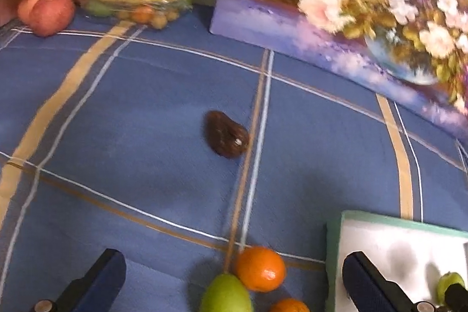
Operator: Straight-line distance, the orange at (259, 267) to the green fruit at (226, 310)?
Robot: 0.038 meters
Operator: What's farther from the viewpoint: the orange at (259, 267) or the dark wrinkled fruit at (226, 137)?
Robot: the dark wrinkled fruit
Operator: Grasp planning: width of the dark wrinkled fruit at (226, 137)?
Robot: 0.033 meters
